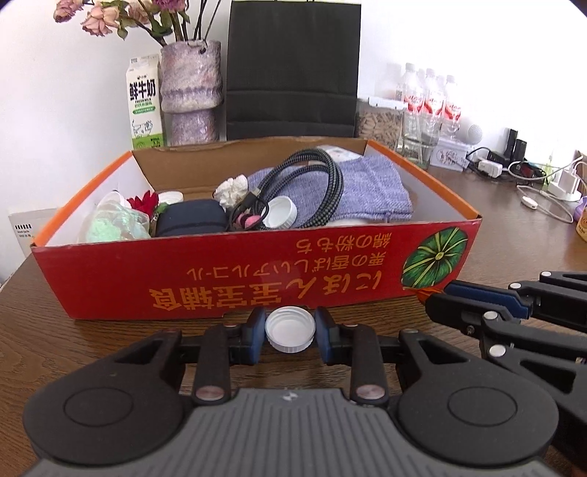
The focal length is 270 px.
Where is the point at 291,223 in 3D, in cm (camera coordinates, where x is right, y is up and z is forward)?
(0.0, 1.7, 20.6)

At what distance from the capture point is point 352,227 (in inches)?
5.87

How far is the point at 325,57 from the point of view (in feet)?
1.400

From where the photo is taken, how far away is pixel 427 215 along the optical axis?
0.234 metres

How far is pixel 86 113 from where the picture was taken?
525mm

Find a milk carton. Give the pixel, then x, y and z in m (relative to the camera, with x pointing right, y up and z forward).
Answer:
[144,103], at (-0.310, 0.299, 0.460)

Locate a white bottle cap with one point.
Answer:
(290, 330)

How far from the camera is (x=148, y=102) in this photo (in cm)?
46.3

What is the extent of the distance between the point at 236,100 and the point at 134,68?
24.8 centimetres

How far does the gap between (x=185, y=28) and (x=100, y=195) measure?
38.0cm

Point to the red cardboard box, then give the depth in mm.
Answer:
[257,272], 155 mm

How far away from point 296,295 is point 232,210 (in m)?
0.097

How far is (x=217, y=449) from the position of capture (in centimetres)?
4.0

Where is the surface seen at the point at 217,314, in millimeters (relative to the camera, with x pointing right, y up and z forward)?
(-50, -46, 175)

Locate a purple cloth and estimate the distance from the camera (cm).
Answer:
(367, 191), 21.9 cm

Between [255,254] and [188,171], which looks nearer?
[255,254]

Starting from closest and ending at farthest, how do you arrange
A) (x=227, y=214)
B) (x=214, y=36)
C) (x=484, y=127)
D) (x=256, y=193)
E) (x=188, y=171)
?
(x=256, y=193) → (x=227, y=214) → (x=188, y=171) → (x=214, y=36) → (x=484, y=127)

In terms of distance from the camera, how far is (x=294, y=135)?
512 millimetres

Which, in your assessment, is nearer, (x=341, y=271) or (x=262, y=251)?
(x=262, y=251)

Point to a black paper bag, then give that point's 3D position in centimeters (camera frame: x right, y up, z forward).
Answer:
(292, 70), at (0.1, 33.2, 44.5)

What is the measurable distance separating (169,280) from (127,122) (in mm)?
638

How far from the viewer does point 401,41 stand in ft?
1.579
